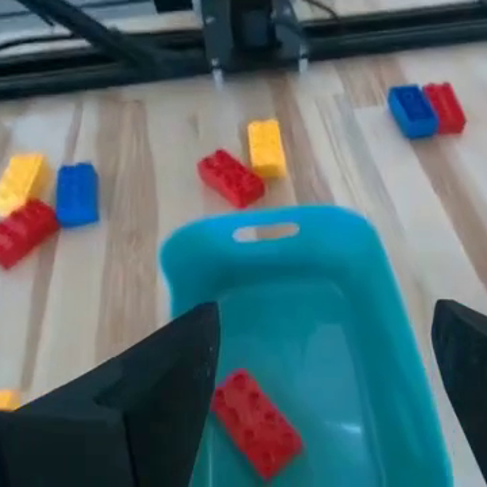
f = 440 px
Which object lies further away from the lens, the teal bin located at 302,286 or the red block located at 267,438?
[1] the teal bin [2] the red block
1
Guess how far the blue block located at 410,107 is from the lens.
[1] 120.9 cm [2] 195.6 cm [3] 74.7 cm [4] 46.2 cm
4
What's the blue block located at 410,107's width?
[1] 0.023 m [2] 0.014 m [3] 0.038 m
3
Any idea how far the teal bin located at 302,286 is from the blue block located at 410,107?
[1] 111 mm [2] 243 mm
2
